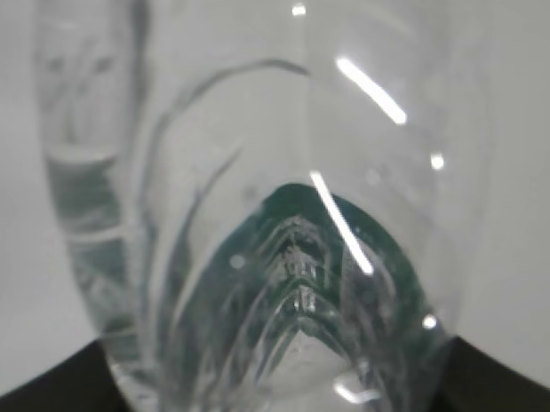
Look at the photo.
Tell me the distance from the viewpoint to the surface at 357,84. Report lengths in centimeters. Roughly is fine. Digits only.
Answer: 35
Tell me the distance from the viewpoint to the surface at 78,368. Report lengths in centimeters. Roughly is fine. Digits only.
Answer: 7
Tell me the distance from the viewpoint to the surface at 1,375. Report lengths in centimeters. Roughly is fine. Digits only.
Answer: 32
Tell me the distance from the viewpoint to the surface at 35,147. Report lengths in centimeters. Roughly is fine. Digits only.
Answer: 32
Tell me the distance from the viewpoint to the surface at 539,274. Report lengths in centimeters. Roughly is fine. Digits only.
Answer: 37
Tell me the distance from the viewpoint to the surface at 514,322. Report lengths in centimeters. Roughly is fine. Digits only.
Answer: 38
